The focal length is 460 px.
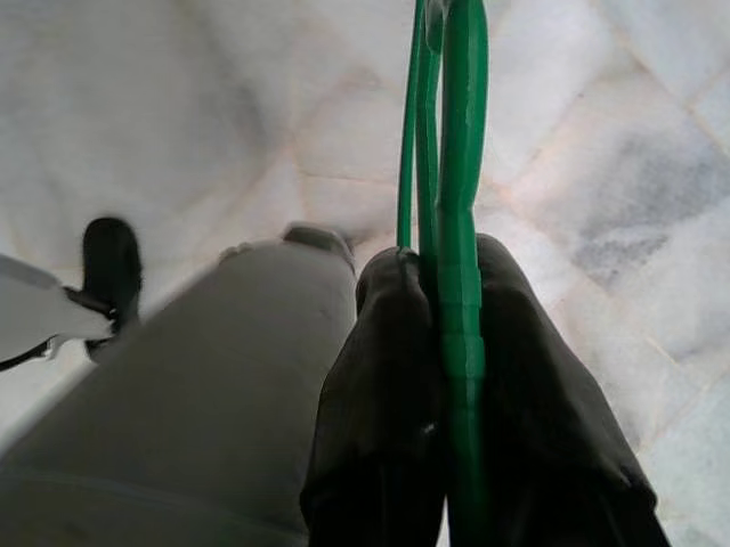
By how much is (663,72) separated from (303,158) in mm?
473

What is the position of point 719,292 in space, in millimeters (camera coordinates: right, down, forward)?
(493, 35, 640)

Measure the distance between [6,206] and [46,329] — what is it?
0.229m

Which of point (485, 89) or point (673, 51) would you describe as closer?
point (485, 89)

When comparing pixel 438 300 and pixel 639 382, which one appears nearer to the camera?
pixel 438 300

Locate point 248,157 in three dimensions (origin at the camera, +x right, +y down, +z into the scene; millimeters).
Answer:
(-148, -137, 578)

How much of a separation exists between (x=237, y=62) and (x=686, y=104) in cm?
57.5

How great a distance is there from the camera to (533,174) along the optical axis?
59.4 cm

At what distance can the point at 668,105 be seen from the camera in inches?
23.44

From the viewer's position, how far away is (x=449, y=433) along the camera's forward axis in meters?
0.059

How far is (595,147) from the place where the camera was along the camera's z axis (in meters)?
0.596

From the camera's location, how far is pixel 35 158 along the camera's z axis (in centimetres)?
56.6

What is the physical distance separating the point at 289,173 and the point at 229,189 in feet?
0.255

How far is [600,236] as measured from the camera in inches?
24.17

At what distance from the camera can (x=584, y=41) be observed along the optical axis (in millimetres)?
575

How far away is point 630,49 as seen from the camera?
0.581 m
